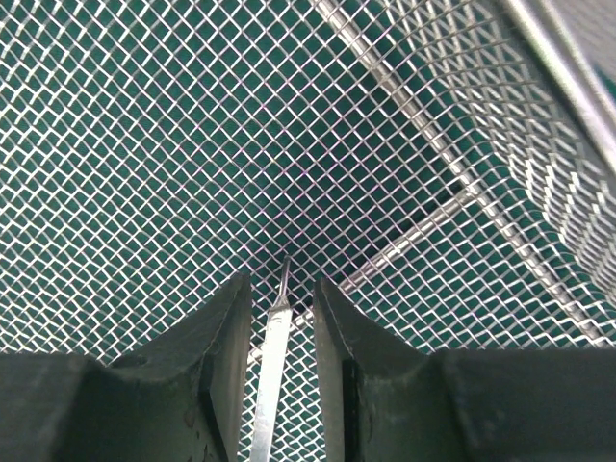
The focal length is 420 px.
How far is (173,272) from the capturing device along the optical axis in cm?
15.9

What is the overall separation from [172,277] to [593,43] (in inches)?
6.38

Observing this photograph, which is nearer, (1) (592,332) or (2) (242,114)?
(2) (242,114)

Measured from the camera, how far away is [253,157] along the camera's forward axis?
143 mm

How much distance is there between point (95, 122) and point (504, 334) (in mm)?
170

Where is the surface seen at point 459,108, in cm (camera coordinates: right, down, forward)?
(4.7, -3.8, 13.2)

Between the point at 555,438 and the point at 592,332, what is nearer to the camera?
the point at 555,438

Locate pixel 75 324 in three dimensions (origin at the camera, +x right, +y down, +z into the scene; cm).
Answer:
(-9.9, 4.0, 17.1)

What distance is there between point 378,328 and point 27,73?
14.1cm

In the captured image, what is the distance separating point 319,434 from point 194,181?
4.87 inches

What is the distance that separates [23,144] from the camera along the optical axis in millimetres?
146

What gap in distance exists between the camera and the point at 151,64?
134 millimetres

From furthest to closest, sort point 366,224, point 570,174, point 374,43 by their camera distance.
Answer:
1. point 366,224
2. point 374,43
3. point 570,174

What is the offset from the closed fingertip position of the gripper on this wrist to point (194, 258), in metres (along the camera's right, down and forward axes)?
(-0.033, -0.009, 0.009)

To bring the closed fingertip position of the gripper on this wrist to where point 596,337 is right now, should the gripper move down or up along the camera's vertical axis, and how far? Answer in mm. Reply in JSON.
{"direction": "down", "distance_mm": 21}

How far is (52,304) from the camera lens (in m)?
0.168

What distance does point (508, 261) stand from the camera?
152 mm

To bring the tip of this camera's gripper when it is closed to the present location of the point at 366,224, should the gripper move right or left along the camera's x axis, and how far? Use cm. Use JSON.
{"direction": "right", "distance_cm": 3.1}

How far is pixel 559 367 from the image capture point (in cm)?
3.4

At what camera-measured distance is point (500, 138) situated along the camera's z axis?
0.124 metres

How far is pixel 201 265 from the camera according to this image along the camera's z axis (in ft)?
0.517

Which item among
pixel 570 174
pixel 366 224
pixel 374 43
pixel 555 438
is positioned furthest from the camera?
pixel 366 224

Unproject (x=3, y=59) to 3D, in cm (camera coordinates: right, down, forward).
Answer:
(-10.3, -5.8, 13.5)

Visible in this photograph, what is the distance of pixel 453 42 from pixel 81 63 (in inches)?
4.53

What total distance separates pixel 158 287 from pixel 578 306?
160mm

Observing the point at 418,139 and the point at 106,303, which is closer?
the point at 418,139

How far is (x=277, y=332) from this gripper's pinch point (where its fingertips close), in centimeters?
2.1
